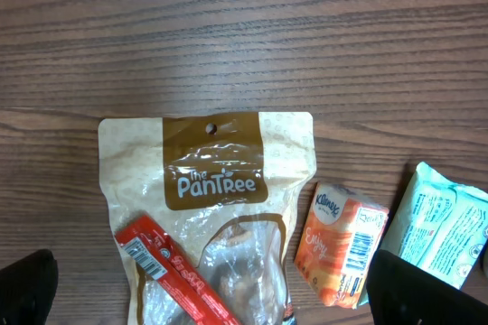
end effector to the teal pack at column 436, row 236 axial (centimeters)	11
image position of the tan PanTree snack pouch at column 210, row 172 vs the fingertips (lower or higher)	higher
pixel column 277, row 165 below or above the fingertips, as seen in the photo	above
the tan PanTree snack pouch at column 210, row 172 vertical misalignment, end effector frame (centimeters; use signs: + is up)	-2
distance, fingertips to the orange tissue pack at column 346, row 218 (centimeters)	13
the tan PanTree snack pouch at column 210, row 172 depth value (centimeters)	20
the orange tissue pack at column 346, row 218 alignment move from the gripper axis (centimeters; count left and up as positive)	-9, -4
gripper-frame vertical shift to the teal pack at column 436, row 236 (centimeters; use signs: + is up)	-8
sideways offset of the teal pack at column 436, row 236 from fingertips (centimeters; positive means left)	-18
